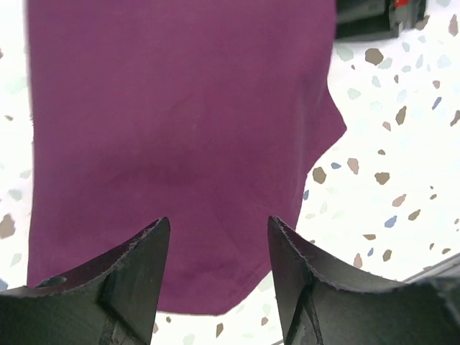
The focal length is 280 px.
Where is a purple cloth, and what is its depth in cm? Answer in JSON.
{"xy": [187, 111], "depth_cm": 23.3}
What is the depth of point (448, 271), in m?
0.360
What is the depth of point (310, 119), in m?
0.269
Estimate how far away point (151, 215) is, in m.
0.248
